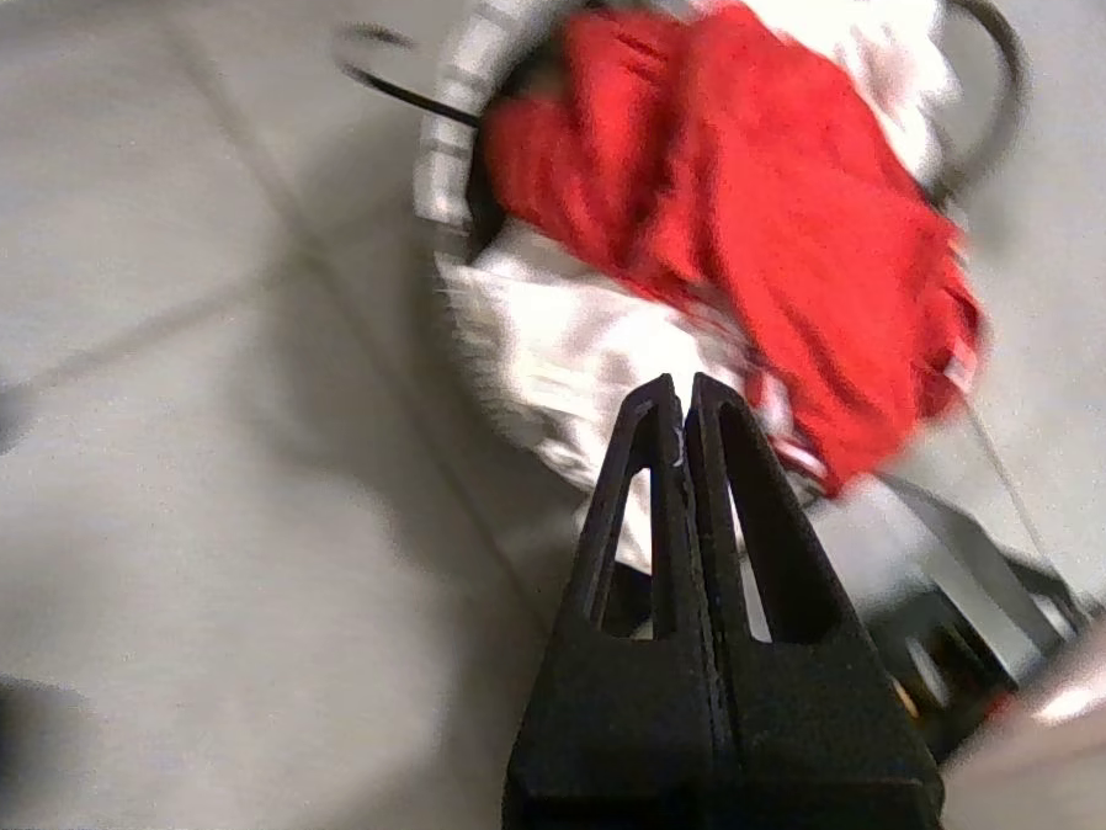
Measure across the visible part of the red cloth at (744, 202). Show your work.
Physical span: about 35.7 cm
Opposite edges: (563, 42), (953, 385)
Span in pixels = sqrt((953 - 563)^2 + (385 - 42)^2) = 519 px
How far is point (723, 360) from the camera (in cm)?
49.8
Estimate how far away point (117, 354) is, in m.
0.688
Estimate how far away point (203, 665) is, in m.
0.687
